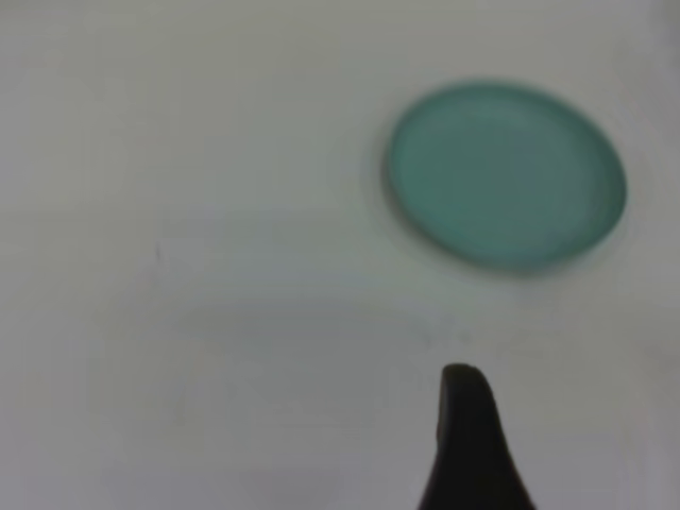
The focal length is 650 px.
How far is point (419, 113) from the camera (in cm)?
56.9
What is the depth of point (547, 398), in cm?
45.9
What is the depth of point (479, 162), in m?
0.557
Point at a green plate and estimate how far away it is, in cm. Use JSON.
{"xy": [507, 174], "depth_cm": 55.3}
